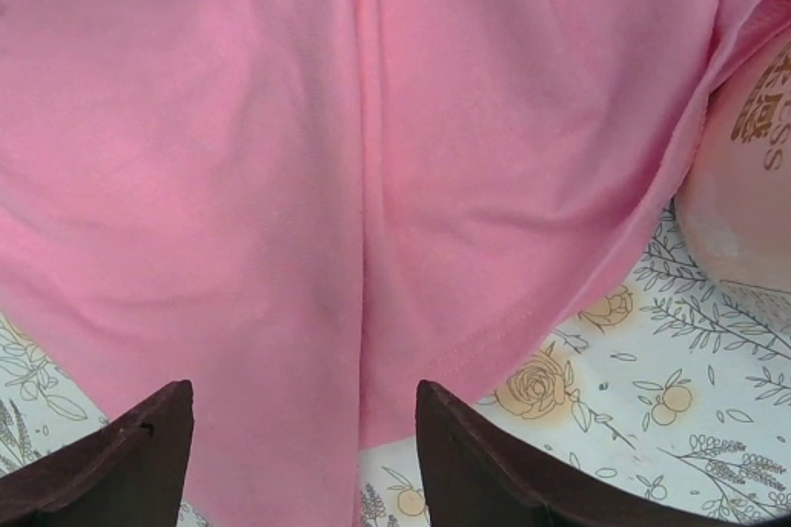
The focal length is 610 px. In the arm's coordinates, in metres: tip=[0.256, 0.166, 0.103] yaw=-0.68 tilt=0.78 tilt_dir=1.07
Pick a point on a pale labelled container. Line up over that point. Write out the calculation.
Pale labelled container: pixel (739, 195)
Spot straight below the gripper: (339, 348)
Offset right in the image ~ 0.115 m
Offset up in the image ~ 0.050 m
Image right, in the arm's axes = (cos(yaw), sin(yaw)) = (cos(-0.68), sin(-0.68)) = (0.778, -0.629)
Image up, in the arm's axes = (-sin(yaw), cos(yaw)) = (0.629, 0.778)
Move = offset right * image right + offset up * image up = 0.115 * (0.778, -0.629) + 0.050 * (0.629, 0.778) = (0.121, -0.033) m
New position = tip + move = (0.256, 0.166) + (0.121, -0.033) = (0.377, 0.133) m
Distance to move = sqrt(0.121**2 + (-0.033)**2) = 0.125 m
Lined up to begin with (within 0.02 m)? 0.125 >= 0.02, so no
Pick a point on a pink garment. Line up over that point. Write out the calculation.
Pink garment: pixel (304, 178)
Spot straight below the gripper: (339, 348)
Offset right in the image ~ -0.013 m
Offset up in the image ~ 0.061 m
Image right, in the arm's axes = (cos(yaw), sin(yaw)) = (cos(-0.68), sin(-0.68)) = (0.778, -0.629)
Image up, in the arm's axes = (-sin(yaw), cos(yaw)) = (0.629, 0.778)
Move = offset right * image right + offset up * image up = -0.013 * (0.778, -0.629) + 0.061 * (0.629, 0.778) = (0.028, 0.056) m
New position = tip + move = (0.256, 0.166) + (0.028, 0.056) = (0.284, 0.222) m
Distance to move = sqrt(0.028**2 + 0.056**2) = 0.063 m
Lined up to begin with (within 0.02 m)? 0.063 >= 0.02, so no
